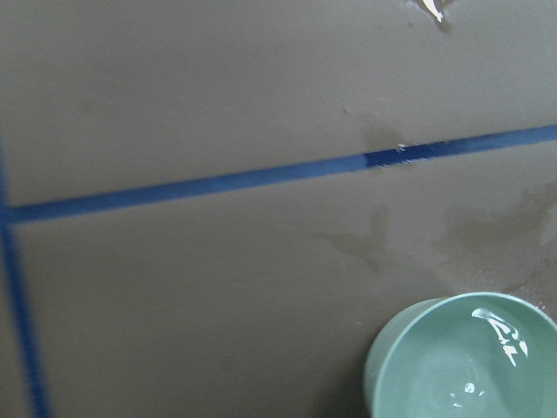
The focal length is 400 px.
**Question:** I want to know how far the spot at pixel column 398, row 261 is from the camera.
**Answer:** ~9.9in.

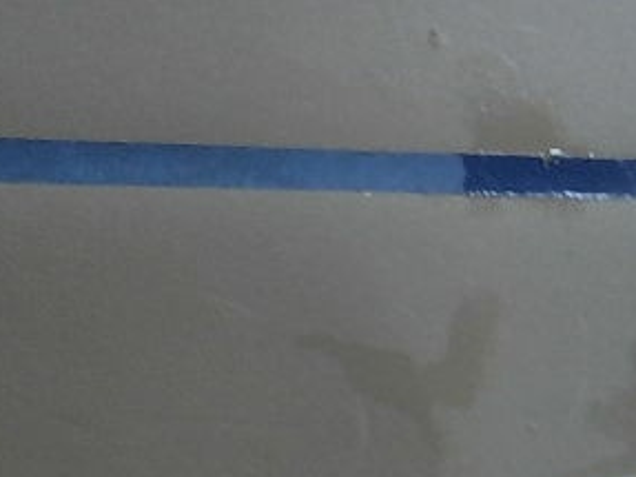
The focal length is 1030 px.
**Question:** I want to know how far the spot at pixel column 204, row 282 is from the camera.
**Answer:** ~9.2in.

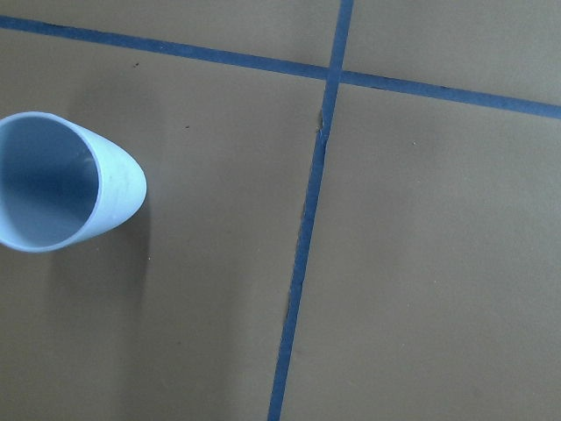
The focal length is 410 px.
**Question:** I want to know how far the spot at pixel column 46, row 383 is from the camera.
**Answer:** ~13.3in.

